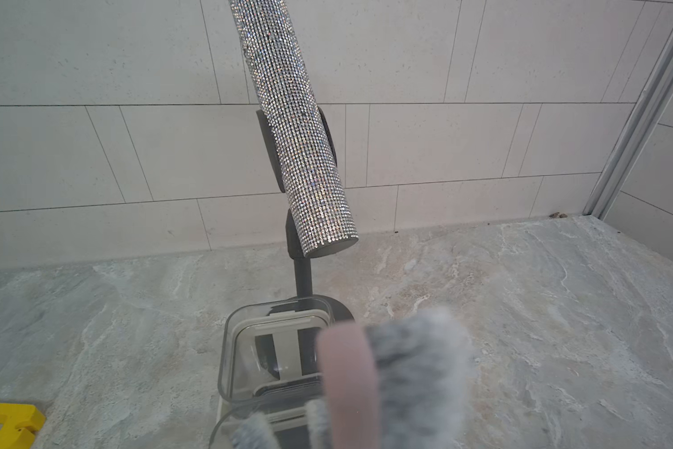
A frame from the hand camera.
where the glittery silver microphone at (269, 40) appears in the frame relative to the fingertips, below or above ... above
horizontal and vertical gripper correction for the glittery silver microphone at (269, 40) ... 0.06m to the left; 0.12m up
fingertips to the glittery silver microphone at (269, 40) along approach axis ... 0.17m
